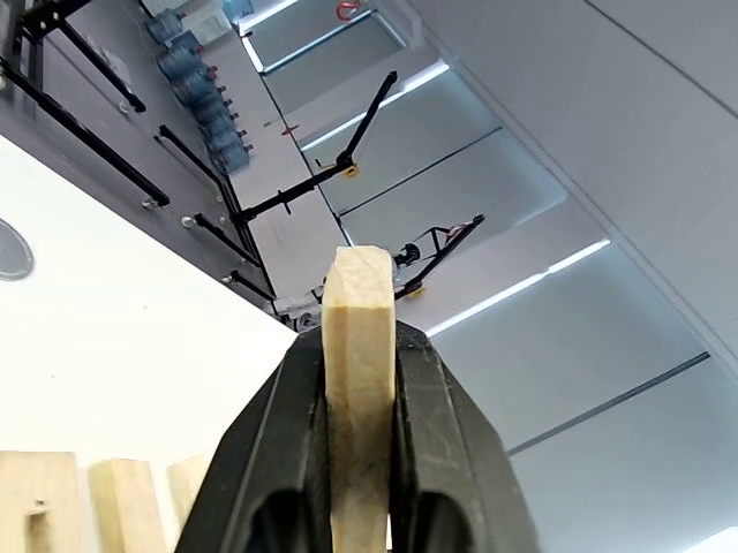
**Question:** How far away does the bar near [354, 301] sit from the point where this was shot? A rough figure will do.
**Answer:** Around 63mm.

**Question:** How far away does the point at [707, 101] sit from the point where this was shot? A rough figure will do.
**Answer:** Around 1597mm.

**Question:** How far away does the point at [349, 305] sit from the point where this was shot? A rough figure will do.
**Answer:** Around 62mm.

**Question:** How far away does the point at [155, 477] sit from the point where this was shot? A rough figure will do.
**Answer:** Around 294mm.

**Question:** How far away does the point at [83, 424] sit from the point where this was shot? A rough figure will do.
**Answer:** Around 258mm.

**Question:** How far away does the point at [114, 351] sit from the point where this was shot? A rough figure will do.
**Answer:** Around 322mm.

**Question:** Estimate the true distance between the bar near [354, 301] and the point at [103, 214]. A rough figure will do.
**Answer:** I get 466mm.

